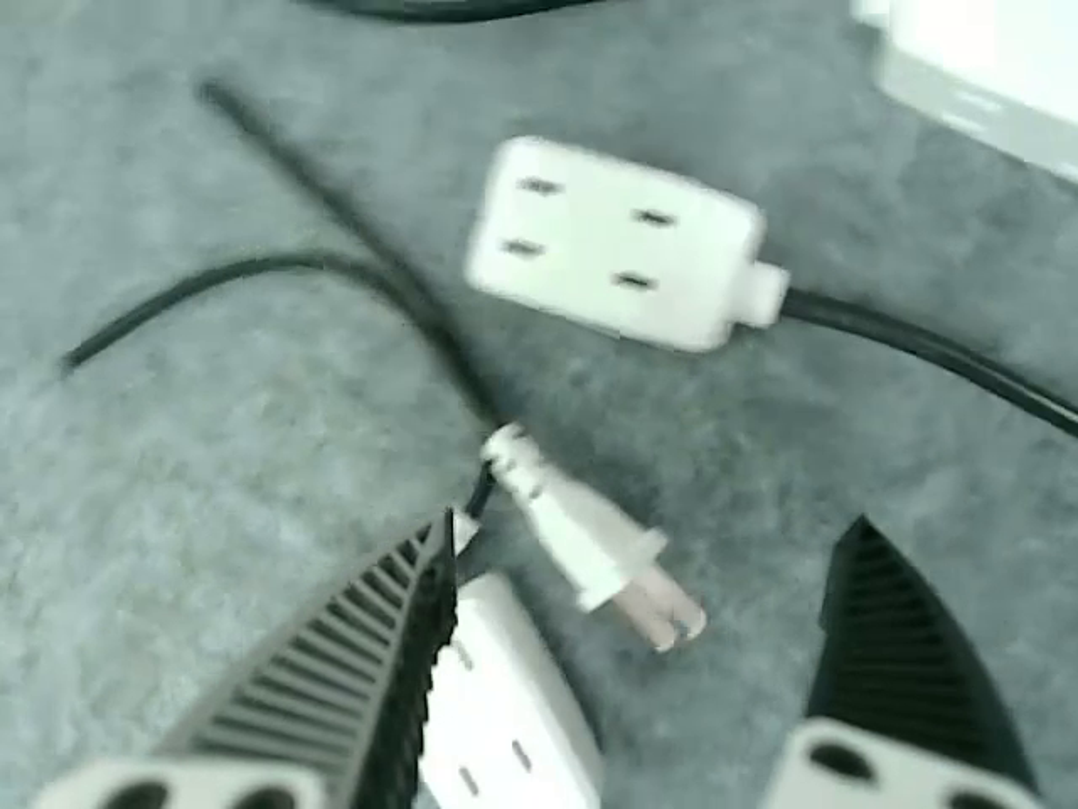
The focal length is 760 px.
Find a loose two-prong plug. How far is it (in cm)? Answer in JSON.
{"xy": [590, 546], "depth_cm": 14.0}
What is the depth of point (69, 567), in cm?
18.9
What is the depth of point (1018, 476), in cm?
14.4
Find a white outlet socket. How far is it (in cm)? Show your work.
Pixel: (615, 245)
Edges: (482, 207), (785, 294)
Span in pixels = √((785 − 482)² + (294 − 207)²) = 315 px
True span ≈ 5.9 cm
Depth = focal length × true span ÷ span in pixels = 760 × 5.9 ÷ 315 = 14.2 cm
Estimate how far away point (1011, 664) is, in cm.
14.4
